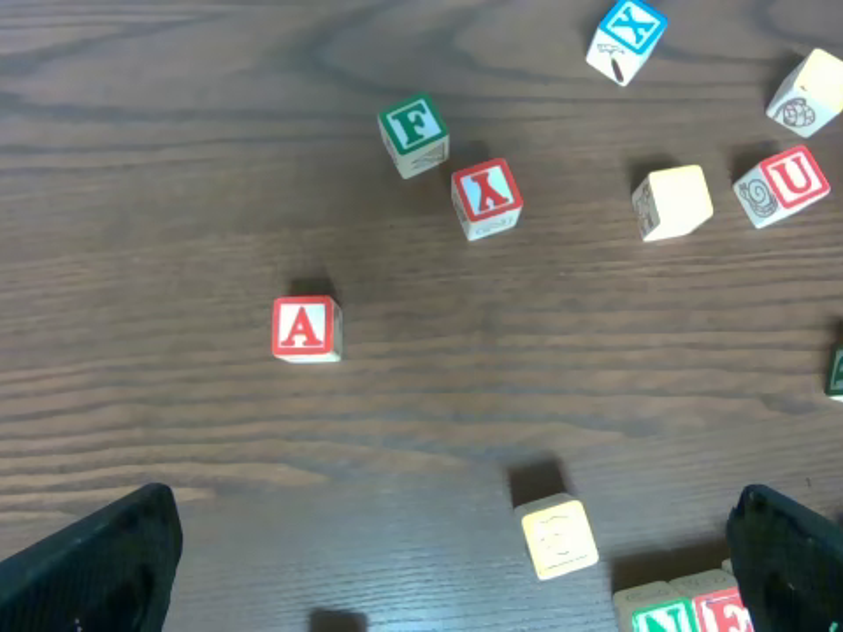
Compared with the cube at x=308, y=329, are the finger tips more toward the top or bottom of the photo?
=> Bottom.
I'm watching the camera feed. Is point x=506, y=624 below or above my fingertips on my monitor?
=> Below.
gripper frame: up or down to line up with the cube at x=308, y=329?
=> Down.
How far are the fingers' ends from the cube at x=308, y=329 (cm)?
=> 20.8 cm.
